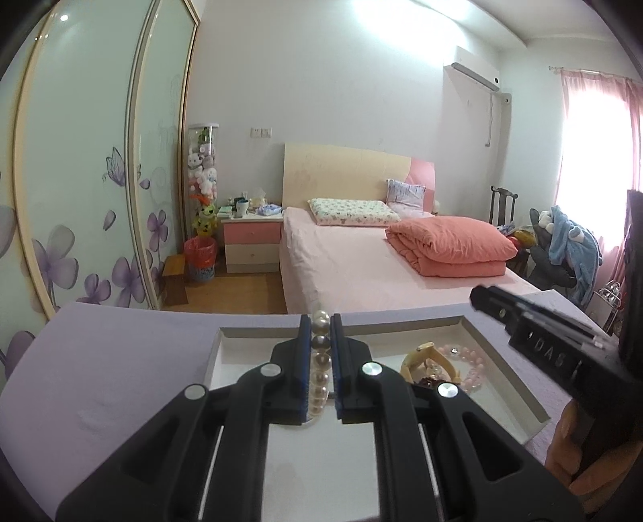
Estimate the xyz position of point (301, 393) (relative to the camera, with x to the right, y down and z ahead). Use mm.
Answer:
(-6, 41, 70)

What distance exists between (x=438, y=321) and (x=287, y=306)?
1198mm

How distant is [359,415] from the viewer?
0.07m

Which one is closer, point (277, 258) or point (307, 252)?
point (307, 252)

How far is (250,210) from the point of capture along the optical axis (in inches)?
73.90

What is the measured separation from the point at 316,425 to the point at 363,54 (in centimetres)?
257.0

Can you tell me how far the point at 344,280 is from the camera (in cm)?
108.8

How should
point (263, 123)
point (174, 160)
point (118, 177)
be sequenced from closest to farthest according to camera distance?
point (118, 177) < point (174, 160) < point (263, 123)

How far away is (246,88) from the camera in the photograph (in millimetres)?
1621

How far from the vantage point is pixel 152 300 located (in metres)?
1.29

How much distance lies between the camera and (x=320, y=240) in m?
1.48

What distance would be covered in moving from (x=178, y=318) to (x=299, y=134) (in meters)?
1.98

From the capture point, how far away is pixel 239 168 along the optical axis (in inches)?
75.05

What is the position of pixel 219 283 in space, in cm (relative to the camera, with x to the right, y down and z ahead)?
(-75.6, 15.6, 174.9)

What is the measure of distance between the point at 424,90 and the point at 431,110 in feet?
0.74

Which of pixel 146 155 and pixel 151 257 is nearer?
pixel 146 155

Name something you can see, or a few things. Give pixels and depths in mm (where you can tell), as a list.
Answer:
- bedside cabinet (251, 240): 1824 mm
- pearl bracelet (319, 363)
- lilac table (120, 369): 198 mm
- cream watch (422, 357): 241 mm
- pink bed (361, 264): 1235 mm
- pink bead bracelet (470, 361)

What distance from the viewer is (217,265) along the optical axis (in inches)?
77.95
